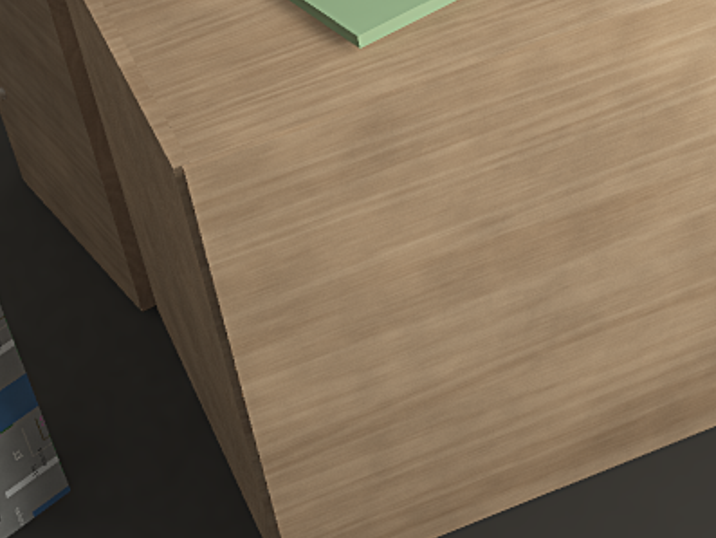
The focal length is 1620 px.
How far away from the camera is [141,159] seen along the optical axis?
2.597 feet

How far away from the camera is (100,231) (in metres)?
1.03

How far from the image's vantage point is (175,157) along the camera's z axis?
26.66 inches

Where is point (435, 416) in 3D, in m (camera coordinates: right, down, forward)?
(0.039, 0.073, 0.812)

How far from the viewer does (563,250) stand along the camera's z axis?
0.78 meters

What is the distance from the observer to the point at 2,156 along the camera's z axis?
1.20 m

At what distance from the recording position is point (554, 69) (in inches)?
28.03

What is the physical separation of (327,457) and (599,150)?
0.20m

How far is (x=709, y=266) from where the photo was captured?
822 mm

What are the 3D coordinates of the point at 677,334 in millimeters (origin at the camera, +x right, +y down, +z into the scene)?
(165, 34, 843)

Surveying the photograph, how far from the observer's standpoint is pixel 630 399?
0.86 metres

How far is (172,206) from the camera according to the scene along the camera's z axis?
28.72 inches

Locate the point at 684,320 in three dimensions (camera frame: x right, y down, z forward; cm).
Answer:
(16.8, 2.6, 83.9)
